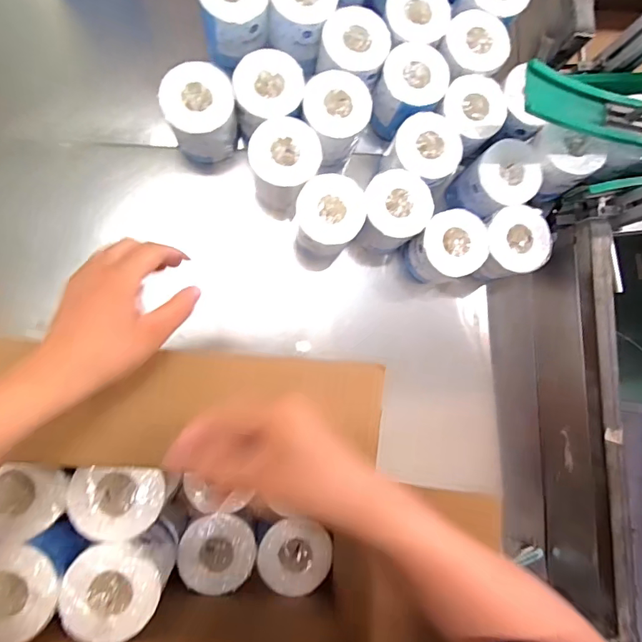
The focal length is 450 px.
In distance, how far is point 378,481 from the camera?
287mm

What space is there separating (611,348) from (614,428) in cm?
11.1

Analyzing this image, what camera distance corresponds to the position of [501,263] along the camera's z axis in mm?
663

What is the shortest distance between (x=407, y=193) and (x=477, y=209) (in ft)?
0.47

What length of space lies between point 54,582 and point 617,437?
2.333 ft

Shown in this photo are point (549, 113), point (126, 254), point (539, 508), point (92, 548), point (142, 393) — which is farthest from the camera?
point (539, 508)

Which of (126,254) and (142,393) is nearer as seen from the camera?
(126,254)

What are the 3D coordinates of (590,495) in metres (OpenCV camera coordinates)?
(0.399, 0.258, 0.662)

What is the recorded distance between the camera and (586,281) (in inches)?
25.55

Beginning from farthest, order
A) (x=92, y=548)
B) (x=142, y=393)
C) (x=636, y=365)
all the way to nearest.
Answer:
(x=636, y=365), (x=92, y=548), (x=142, y=393)

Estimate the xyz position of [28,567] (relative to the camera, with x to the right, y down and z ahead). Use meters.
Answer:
(-0.292, 0.247, 0.446)

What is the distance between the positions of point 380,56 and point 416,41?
0.231ft

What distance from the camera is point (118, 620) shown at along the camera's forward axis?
46.1 cm

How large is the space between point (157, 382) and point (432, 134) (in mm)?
525

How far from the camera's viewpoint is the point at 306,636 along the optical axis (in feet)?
1.78

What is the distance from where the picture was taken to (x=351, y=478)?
10.94 inches

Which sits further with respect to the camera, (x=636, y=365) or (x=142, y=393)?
(x=636, y=365)

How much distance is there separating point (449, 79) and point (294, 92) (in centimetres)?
23.9

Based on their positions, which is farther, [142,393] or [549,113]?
[549,113]

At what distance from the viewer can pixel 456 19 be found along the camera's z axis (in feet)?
2.23

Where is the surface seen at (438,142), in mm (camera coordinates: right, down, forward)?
(173, -262, 658)

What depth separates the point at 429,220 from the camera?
652 mm

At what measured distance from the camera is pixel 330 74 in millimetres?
642
